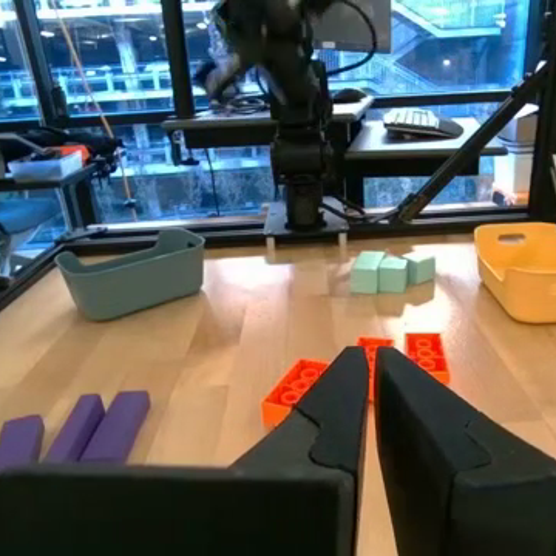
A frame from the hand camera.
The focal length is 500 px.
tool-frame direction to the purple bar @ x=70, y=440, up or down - down
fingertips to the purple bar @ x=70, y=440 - 0.302 metres
